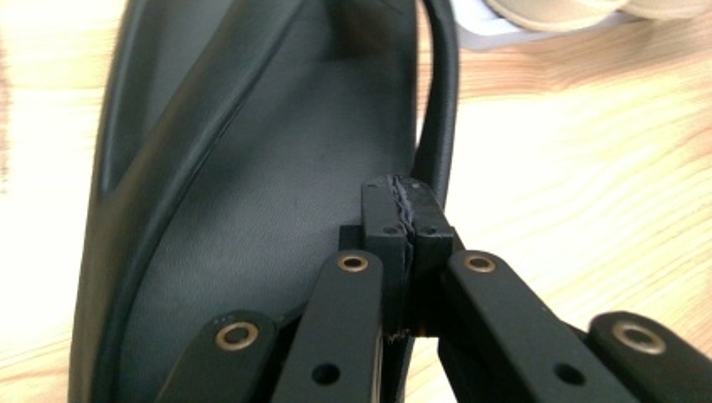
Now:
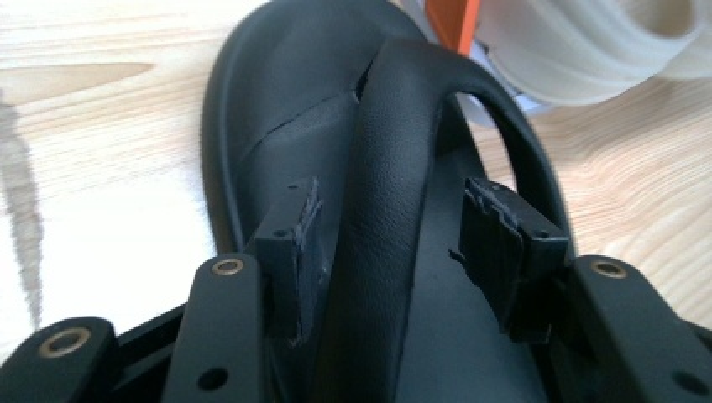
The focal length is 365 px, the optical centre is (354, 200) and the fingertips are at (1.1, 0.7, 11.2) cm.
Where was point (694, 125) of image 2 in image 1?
[669, 71]
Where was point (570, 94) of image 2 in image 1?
[548, 16]
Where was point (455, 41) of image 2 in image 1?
out of view
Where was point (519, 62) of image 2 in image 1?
out of view
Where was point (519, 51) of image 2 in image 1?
out of view
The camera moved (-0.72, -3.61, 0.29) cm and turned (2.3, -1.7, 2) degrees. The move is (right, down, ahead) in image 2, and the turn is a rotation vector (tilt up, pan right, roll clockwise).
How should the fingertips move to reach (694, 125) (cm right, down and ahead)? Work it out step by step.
In image 1: (669, 71)
Lens distortion: small
Corrected for the turn = (669, 71) rotated by (-2.3, 1.7, -2) degrees = (679, 73)
Shift in y = 73 - 125 = -52 px
Pixels from centre = 73 - 200 = -127 px
Depth = (focal length * move down - pixels from centre * move ahead) / shift = (365 * (-3.61) - (-127) * 0.29) / (-52) = (-1317.65 - (-36.83)) / (-52) = -1280.82 / (-52) = 24.6 cm
Right of the camera ~ 23.2 cm
Down from the camera ~ -5.1 cm
From the fingertips = (right, down, depth) - fingertips = (23.2, -5.1, 24.6) - (1.1, 0.7, 11.2) = (22.1, -5.8, 13.4) cm
Between the fingers? no
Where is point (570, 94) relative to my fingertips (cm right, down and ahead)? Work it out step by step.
In image 1: (548, 16)
Lens distortion: small
Corrected for the turn = (548, 16) rotated by (-2.3, 1.7, -2) degrees = (552, 25)
Shift in y = 25 - 94 = -69 px
Pixels from centre = 25 - 200 = -175 px
Depth = (focal length * move down - pixels from centre * move ahead) / shift = (365 * (-3.61) - (-175) * 0.29) / (-69) = (-1317.65 - (-50.75)) / (-69) = -1266.9 / (-69) = 18.4 cm
Right of the camera = (x - centre x) * depth / focal length = (570 - 354) * 18.4 / 365 = 10.9 cm
Down from the camera = (y - centre y) * depth / focal length = (94 - 200) * 18.4 / 365 = -5.3 cm
From the fingertips = (right, down, depth) - fingertips = (10.9, -5.3, 18.4) - (1.1, 0.7, 11.2) = (9.8, -6.0, 7.2) cm
Between the fingers? no
